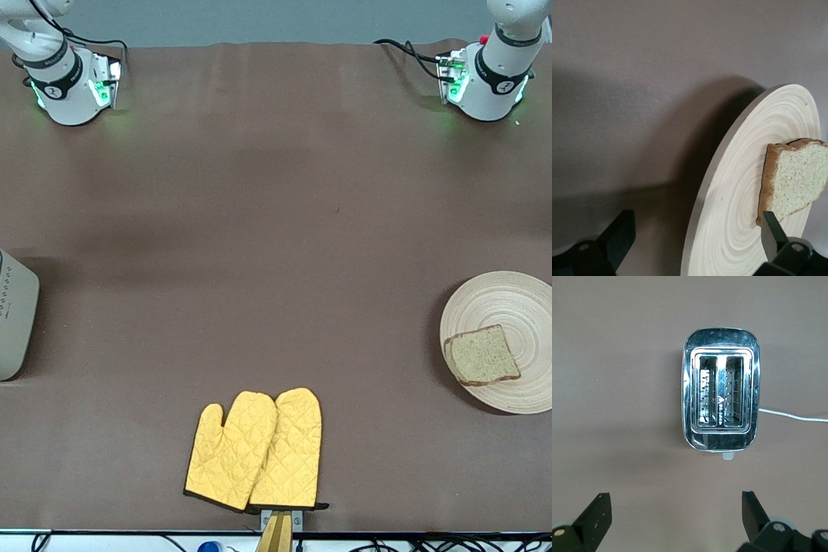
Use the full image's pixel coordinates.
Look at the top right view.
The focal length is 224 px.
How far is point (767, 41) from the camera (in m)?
0.273
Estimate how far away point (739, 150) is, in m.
0.212
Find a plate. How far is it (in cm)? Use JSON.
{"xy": [756, 172], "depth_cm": 28.2}
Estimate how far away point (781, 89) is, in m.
0.221
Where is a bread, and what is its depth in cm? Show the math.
Pixel: (796, 178)
Endpoints: (789, 215), (801, 138)
Apparent size = sqrt((801 - 789)^2 + (215 - 138)^2) = 78 px
True size: about 11.6 cm
Depth = focal length * true size / apparent size = 224 * 11.6 / 78 = 33.3 cm
